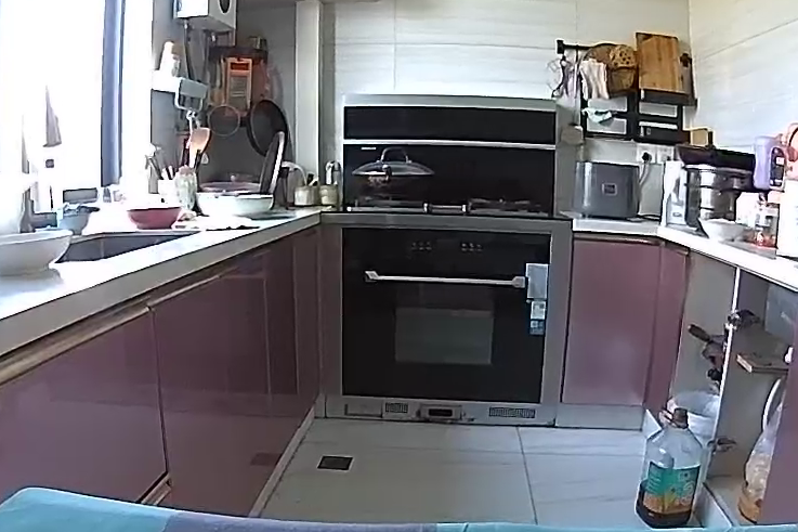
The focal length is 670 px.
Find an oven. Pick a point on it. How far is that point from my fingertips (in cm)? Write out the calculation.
Where the fingertips would meet: at (379, 531), depth ≈ 13.1 cm
Oven: at (448, 309), depth ≈ 242.2 cm
Ahead = object depth − fingertip depth = 242.2 − 13.1 = 229.1 cm
Right of the fingertips ≈ 24.9 cm
Down from the fingertips ≈ -20.8 cm
Total distance = √(ahead² + right² + down²) = √(229.1² + 24.9² + (-20.8)²) = 231.4 cm
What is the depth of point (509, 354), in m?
2.448
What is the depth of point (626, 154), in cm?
267.3
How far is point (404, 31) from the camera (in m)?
2.652
